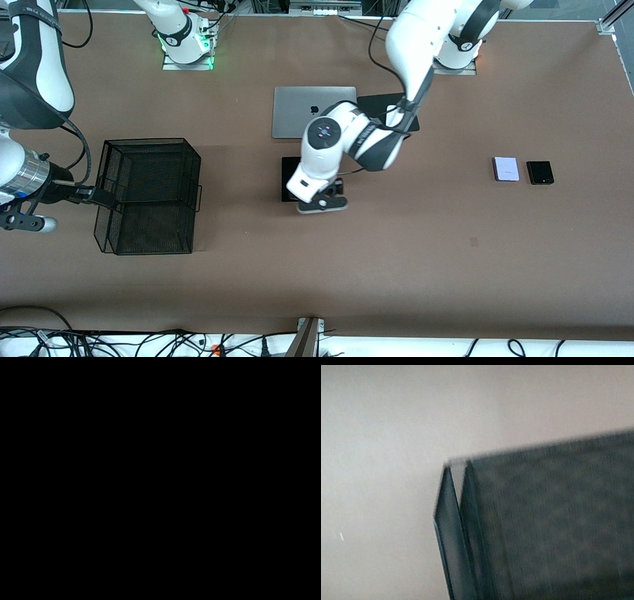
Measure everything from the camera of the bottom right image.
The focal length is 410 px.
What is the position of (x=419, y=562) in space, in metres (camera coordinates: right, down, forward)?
(-0.067, 0.097, 0.503)

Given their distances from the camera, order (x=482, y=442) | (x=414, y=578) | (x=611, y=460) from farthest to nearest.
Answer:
(x=414, y=578)
(x=482, y=442)
(x=611, y=460)

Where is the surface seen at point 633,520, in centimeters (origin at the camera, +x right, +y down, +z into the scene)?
(17.4, 4.2, 43.5)

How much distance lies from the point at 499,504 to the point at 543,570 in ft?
0.300

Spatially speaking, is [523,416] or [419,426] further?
[419,426]

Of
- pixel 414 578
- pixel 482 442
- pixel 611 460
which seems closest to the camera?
pixel 611 460

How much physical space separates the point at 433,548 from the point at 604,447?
23.2 cm

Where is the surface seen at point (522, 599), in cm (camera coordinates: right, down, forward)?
(5.3, 13.8, 47.2)

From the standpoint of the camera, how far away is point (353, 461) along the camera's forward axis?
0.516m

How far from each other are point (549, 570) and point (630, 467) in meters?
0.149

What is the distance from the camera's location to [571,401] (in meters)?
0.448

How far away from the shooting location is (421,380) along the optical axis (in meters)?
0.489

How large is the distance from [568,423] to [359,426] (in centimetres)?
24.3

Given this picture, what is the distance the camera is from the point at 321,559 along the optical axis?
1.753 ft

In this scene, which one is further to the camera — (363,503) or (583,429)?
(363,503)

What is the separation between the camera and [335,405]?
1.694 ft

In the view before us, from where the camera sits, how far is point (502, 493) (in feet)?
1.541

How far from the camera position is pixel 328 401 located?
51.8cm

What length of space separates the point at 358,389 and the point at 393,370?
0.155ft

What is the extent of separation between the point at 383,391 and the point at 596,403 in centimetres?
24.4

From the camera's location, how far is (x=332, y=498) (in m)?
0.525

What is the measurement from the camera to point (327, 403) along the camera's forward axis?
20.42 inches
